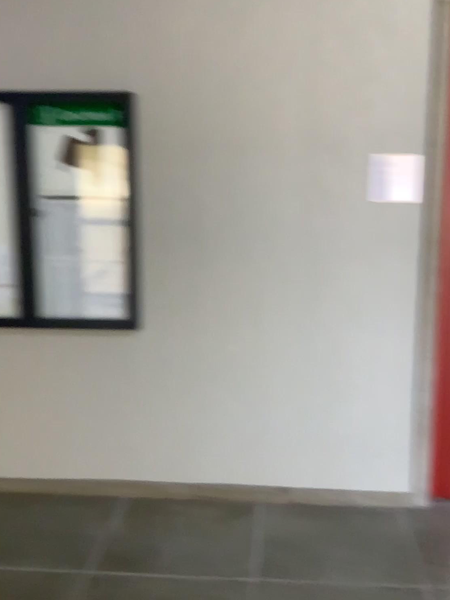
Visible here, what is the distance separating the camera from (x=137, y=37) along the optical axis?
3.00 m

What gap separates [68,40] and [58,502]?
223 centimetres

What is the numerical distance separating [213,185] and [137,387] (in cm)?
108

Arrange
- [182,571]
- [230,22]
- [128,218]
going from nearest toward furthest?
[182,571] < [230,22] < [128,218]

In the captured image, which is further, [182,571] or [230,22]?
[230,22]

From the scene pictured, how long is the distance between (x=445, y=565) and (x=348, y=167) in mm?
1779

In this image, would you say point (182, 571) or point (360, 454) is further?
point (360, 454)

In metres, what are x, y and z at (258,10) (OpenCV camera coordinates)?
(0.15, -1.32, 2.92)

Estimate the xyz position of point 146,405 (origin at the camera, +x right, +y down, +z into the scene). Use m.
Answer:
(-0.39, 0.53, 3.32)

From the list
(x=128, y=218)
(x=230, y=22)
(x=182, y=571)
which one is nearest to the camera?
(x=182, y=571)

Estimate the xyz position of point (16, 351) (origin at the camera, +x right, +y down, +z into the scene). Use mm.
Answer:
(-1053, 259, 3340)

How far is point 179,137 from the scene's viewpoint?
3.06 m

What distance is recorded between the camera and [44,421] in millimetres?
3391

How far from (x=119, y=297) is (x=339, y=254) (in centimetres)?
110

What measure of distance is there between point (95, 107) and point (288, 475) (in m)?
2.04

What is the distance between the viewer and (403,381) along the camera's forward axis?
3159 millimetres

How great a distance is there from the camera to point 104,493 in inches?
132

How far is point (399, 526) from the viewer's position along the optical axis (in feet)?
9.97

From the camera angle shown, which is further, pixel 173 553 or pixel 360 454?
pixel 360 454

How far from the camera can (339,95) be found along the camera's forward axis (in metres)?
2.95

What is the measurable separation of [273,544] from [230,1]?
8.02 feet

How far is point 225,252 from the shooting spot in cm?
314

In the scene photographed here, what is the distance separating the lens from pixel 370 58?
9.53 feet
